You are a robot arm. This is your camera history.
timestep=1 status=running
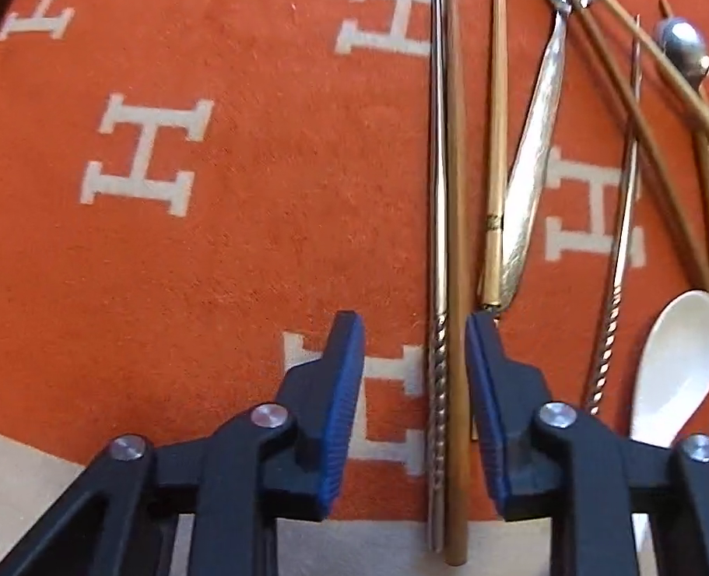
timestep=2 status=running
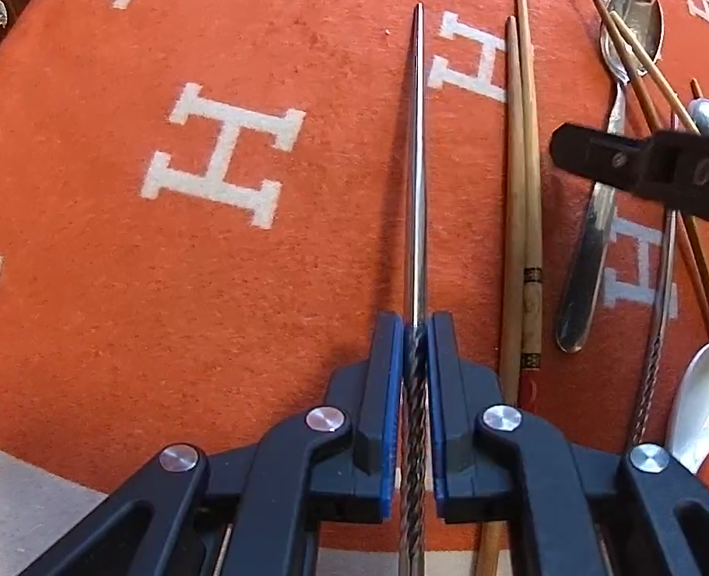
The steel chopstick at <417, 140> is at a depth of 6.3 in.
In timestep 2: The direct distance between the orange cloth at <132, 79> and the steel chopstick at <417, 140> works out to 4.3 in.
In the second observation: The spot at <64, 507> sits 4.9 in from the camera.
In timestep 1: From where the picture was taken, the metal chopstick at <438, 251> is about 6.4 in away.
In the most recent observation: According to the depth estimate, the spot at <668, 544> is 2.0 in from the camera.
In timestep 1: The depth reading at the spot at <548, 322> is 6.5 in.
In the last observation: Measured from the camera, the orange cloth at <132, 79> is 6.0 in away.
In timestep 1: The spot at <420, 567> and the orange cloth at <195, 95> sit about 7.6 in from each other.
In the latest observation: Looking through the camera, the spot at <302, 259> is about 6.1 in away.
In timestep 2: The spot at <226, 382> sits 5.6 in from the camera.
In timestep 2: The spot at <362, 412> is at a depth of 3.5 in.
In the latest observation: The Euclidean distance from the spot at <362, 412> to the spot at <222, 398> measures 2.6 in.
